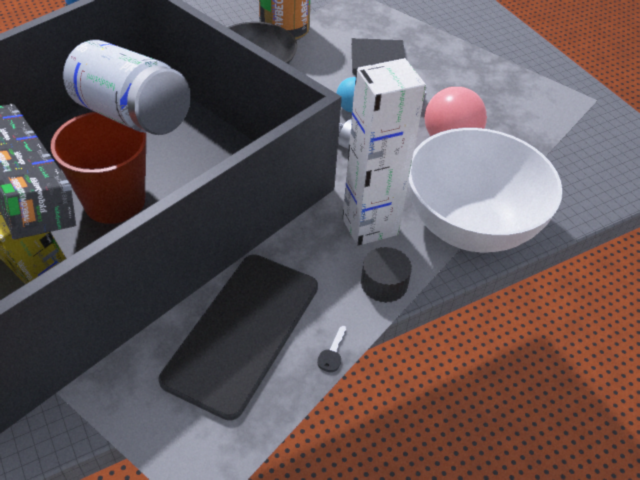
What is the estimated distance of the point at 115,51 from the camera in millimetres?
632

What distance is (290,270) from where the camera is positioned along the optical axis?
658 millimetres

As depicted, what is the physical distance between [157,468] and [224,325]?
0.132 m

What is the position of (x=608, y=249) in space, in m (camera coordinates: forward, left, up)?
(1.746, -0.710, -0.023)

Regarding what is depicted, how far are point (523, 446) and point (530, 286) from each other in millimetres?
409

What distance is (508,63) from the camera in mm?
906

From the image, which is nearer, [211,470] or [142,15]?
[211,470]

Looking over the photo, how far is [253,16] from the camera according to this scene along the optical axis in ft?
3.136

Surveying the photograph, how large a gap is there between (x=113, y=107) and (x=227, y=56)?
0.161 meters

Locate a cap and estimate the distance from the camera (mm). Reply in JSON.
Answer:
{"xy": [385, 274], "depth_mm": 635}

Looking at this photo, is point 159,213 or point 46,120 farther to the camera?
point 46,120

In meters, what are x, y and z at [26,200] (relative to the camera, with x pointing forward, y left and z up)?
(0.521, 0.216, 0.029)

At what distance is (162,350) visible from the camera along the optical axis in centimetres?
60.5

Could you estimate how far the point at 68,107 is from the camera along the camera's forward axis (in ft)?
2.606

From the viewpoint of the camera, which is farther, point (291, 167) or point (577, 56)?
point (577, 56)

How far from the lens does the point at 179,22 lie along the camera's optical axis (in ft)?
2.487

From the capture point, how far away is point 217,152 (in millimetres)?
768

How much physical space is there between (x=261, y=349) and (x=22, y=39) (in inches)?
15.64

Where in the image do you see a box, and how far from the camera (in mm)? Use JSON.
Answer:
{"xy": [381, 148], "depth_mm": 602}
